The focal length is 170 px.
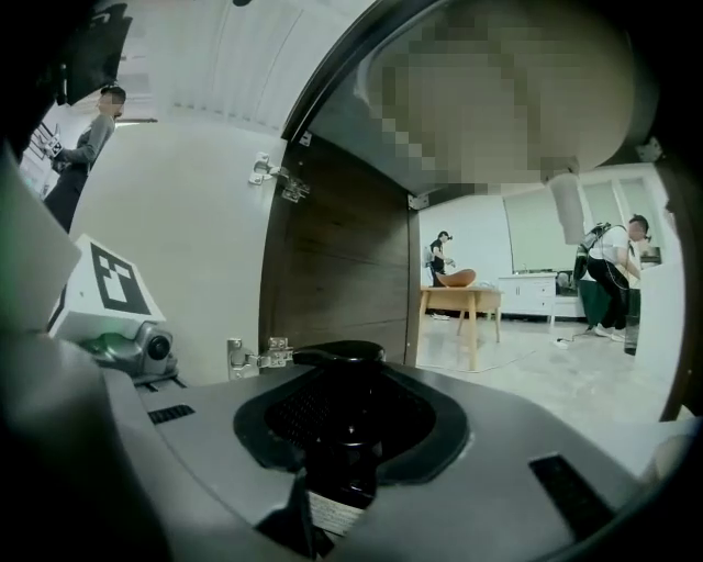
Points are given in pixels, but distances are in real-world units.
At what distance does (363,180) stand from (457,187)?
28.7 centimetres

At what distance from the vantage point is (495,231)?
2761mm

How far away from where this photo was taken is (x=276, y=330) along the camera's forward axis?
0.250 meters

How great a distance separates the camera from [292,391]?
0.210 ft

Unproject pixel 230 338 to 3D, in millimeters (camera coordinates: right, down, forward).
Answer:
(-167, 79, 190)

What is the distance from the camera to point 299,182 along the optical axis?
0.271 metres

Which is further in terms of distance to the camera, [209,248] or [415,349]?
[415,349]

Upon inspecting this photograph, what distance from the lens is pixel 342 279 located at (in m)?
0.332

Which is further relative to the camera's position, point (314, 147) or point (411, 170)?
point (411, 170)

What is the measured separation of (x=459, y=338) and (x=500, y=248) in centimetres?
264.1

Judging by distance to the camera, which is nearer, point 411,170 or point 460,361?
point 411,170

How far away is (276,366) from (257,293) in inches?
4.87

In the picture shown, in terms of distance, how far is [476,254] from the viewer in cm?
309.0

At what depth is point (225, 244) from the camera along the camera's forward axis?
0.192 m

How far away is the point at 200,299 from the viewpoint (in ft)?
0.559

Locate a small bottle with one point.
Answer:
[338,434]

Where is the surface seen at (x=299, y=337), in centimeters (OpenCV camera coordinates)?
(-9.3, 10.0, 27.4)

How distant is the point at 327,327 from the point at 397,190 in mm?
435
